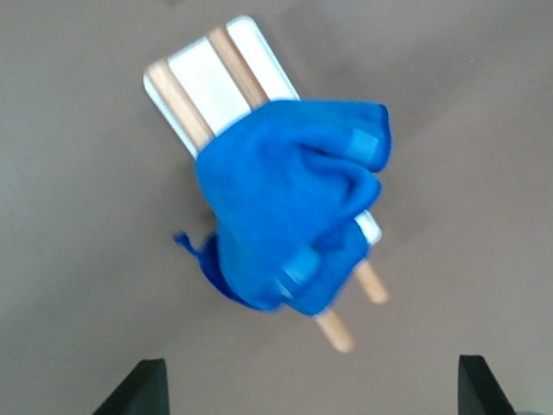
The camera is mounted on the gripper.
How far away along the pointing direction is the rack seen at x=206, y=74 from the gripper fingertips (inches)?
10.4 in
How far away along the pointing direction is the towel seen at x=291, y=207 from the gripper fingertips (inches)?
5.5 in
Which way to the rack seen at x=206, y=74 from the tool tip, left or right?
left
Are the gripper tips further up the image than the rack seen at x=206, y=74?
no
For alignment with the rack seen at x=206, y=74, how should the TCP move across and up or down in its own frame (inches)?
left 4.3 in; up 5.1 in
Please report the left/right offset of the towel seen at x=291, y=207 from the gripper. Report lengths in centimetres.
left 2.4 cm
